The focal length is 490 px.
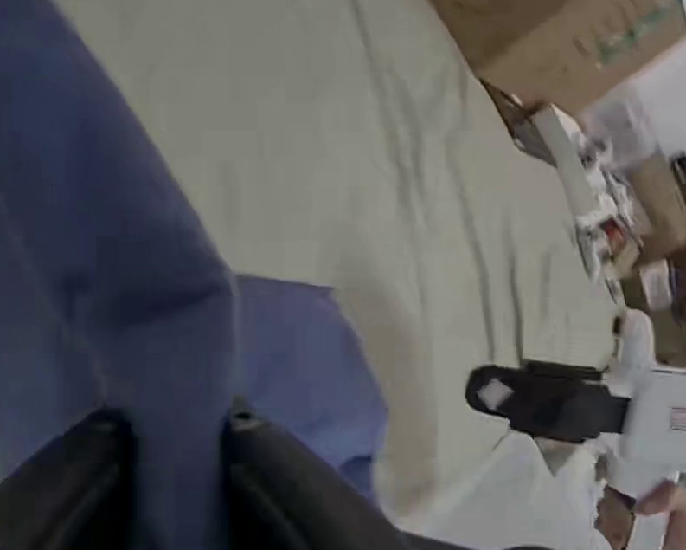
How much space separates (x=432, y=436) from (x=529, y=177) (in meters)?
0.63

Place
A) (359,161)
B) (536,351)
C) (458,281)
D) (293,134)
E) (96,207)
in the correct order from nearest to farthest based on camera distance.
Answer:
(96,207) < (293,134) < (359,161) < (458,281) < (536,351)

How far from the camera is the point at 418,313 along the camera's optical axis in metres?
0.48

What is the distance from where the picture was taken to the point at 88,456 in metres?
0.08

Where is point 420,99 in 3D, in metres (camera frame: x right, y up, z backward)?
(0.119, 0.239, -0.672)

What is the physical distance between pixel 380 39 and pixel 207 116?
40.3cm

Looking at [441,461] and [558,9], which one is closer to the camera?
[441,461]

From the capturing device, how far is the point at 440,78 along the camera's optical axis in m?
0.77

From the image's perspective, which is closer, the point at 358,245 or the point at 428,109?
the point at 358,245

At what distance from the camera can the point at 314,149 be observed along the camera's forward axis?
453 mm

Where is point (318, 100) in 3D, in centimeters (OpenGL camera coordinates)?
(-2.0, 17.7, -48.9)

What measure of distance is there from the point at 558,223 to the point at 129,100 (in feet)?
2.84

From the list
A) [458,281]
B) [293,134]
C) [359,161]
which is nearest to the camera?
[293,134]

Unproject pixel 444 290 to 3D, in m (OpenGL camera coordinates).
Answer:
(0.109, -0.018, -0.534)

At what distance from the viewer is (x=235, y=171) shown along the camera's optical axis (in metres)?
0.37

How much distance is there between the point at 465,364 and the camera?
522 mm

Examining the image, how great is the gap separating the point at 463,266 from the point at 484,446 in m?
0.20

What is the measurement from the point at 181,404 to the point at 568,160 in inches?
47.09

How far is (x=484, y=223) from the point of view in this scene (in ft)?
2.20

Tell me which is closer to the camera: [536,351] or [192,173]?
[192,173]

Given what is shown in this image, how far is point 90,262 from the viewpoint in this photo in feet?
0.32

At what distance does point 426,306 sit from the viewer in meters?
0.50

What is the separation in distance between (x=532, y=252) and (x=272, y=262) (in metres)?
0.54
